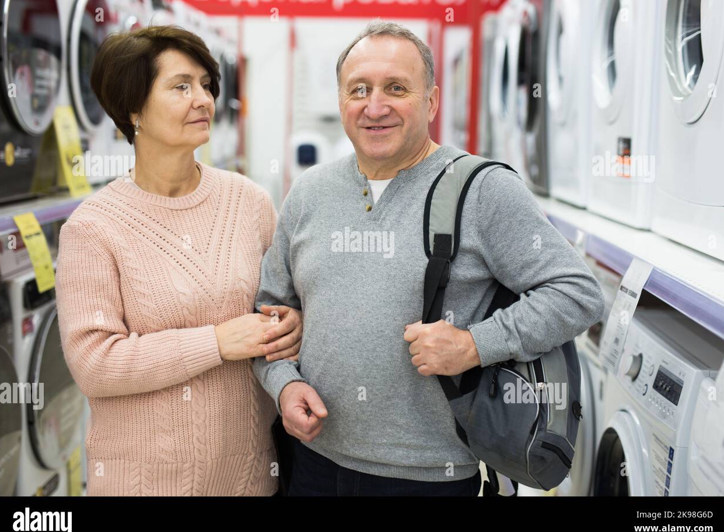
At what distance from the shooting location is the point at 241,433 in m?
1.36

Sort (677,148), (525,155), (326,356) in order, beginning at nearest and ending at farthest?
(326,356) < (677,148) < (525,155)

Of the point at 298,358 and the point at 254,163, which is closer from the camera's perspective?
the point at 298,358

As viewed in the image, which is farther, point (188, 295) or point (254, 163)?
point (254, 163)

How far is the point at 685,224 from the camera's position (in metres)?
1.60

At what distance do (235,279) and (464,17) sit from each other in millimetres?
4777

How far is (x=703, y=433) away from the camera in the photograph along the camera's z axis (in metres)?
1.17

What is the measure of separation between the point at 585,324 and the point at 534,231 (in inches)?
6.9

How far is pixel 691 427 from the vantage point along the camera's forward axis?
1.25 meters

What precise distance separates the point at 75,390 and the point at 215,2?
12.3 ft

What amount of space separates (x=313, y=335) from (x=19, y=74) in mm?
1298

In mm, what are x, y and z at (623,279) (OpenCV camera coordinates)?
(594, 30, 1547)

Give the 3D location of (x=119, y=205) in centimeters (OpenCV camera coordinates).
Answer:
(-46, -11, 130)

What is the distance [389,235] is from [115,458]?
2.25ft

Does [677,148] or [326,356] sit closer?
[326,356]

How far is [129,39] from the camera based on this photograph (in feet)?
4.21

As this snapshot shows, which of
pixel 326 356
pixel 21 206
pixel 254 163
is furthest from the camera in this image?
pixel 254 163

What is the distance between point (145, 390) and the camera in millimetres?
1263

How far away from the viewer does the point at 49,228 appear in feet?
6.82

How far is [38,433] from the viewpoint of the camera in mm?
1980

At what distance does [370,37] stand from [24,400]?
1412mm

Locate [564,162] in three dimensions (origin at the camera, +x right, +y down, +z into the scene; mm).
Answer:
(786, -401, 2652)

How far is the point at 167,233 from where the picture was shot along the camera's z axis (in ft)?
4.30
